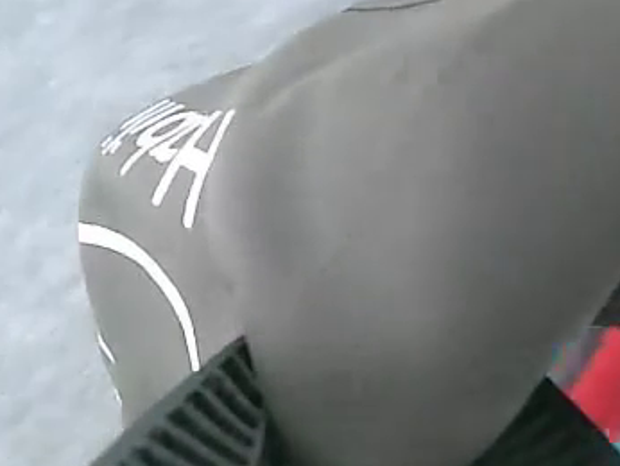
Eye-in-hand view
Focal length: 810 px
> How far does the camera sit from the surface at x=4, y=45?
about 38.7 cm
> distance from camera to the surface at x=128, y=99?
about 35.6 cm
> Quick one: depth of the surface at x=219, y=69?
about 34.4 cm
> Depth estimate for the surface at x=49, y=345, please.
about 33.7 cm
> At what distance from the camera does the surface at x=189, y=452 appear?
about 10.0 cm
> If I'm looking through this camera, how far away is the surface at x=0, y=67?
about 38.4 cm
